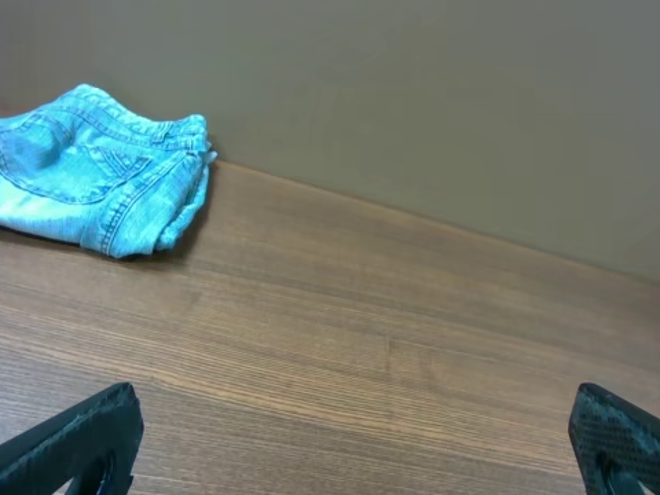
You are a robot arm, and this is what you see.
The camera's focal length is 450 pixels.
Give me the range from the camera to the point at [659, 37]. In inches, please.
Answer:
approx. 18.6 in
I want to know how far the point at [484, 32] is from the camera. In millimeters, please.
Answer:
approx. 487 mm
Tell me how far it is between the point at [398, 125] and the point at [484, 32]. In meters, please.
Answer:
approx. 0.141 m
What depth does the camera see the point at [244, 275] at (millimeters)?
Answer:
approx. 410 mm
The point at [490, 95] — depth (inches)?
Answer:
approx. 20.6 in
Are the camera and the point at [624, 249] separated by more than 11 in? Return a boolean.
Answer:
true
